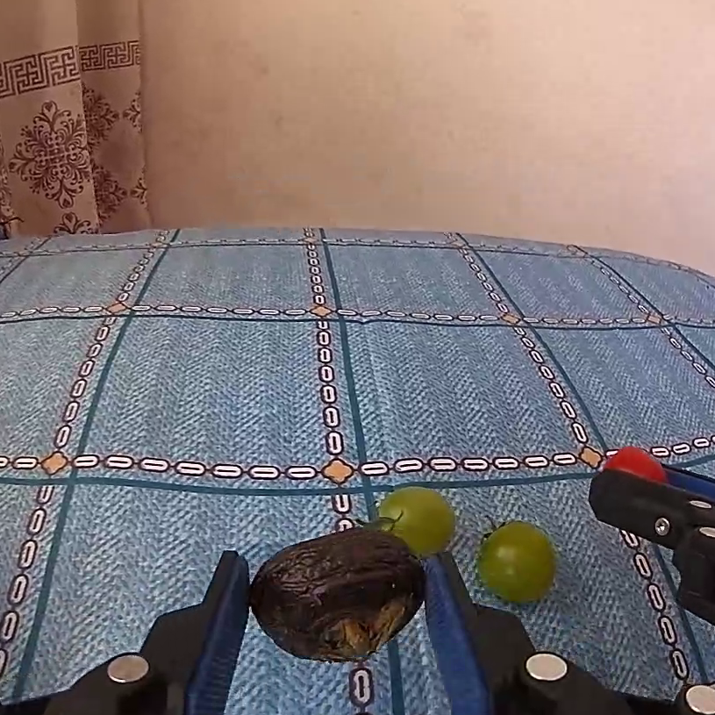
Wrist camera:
> Say the depth of the green tomato @ (516,563). Use mm.
Its depth is about 179 millimeters.
> Say the depth of the red tomato @ (633,461). Use mm.
Its depth is about 171 millimeters.
> Say the depth of the dark wrinkled fruit @ (336,595). Use mm.
Its depth is about 111 millimeters.
